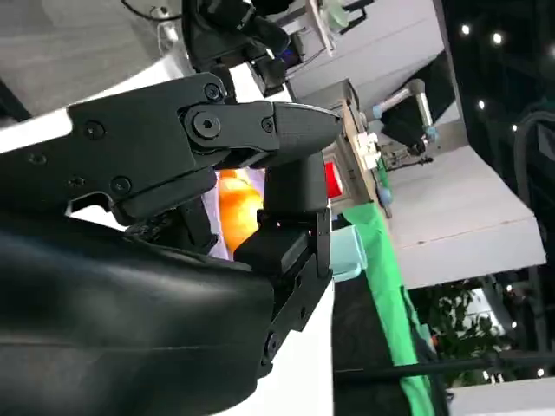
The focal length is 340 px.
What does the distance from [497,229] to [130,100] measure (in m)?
2.913

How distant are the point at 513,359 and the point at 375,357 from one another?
282mm

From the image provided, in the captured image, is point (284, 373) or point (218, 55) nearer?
point (218, 55)

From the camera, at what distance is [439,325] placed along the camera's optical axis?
13.317ft

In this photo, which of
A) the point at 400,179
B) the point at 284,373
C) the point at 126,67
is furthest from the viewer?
the point at 400,179

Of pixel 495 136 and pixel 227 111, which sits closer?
pixel 227 111

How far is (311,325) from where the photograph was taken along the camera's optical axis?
20.81 inches

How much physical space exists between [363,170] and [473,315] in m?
3.083

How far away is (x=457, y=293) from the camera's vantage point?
13.660ft

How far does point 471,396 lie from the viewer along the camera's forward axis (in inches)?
77.25

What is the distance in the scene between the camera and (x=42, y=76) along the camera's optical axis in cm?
108.5

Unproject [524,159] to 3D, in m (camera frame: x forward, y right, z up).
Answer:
(3.826, 2.803, 0.594)

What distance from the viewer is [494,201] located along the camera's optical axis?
2636 millimetres

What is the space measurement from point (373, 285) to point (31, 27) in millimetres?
1364

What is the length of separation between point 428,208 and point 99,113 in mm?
3055

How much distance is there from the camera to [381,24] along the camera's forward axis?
2.596 meters

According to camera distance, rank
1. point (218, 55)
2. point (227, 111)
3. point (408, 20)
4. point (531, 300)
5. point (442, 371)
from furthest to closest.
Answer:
point (531, 300)
point (408, 20)
point (442, 371)
point (218, 55)
point (227, 111)

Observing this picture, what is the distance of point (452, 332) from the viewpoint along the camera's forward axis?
12.961 feet

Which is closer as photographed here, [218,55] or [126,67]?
[218,55]

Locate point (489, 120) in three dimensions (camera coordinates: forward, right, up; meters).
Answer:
(3.828, 2.408, 1.038)

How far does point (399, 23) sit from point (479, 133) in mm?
2022

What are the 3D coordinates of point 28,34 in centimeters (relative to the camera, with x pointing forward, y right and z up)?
(108.7, -80.5, 57.3)

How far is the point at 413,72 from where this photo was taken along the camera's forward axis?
9.013ft
